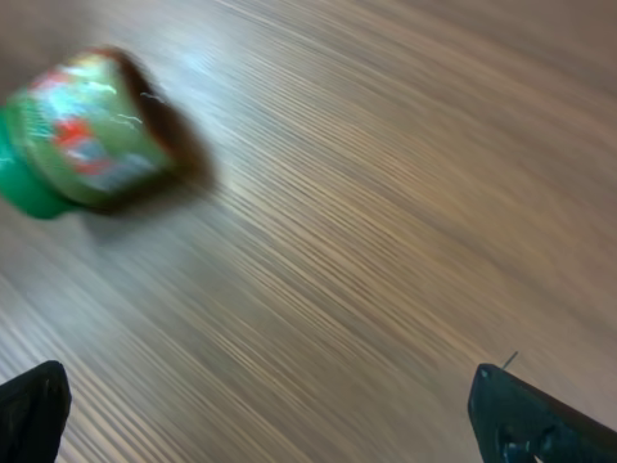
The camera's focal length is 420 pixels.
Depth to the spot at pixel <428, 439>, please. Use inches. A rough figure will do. 8 inches
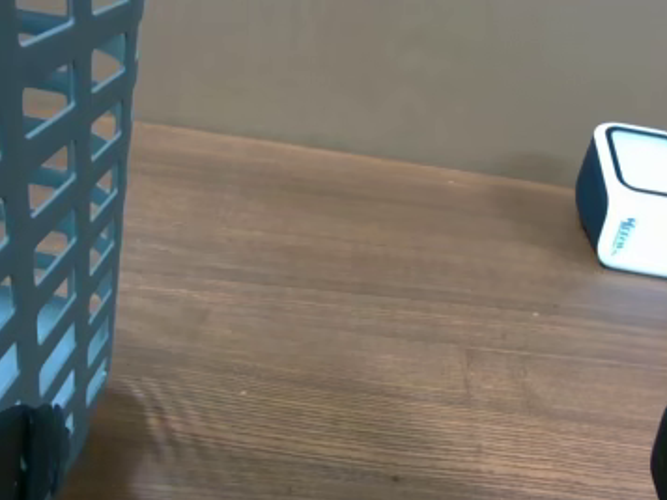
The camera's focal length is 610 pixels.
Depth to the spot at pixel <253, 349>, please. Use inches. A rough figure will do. 14 inches
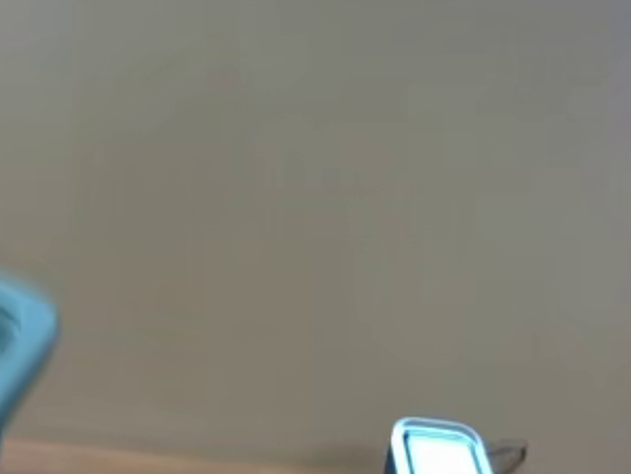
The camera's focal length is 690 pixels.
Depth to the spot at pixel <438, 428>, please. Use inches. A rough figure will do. 27 inches
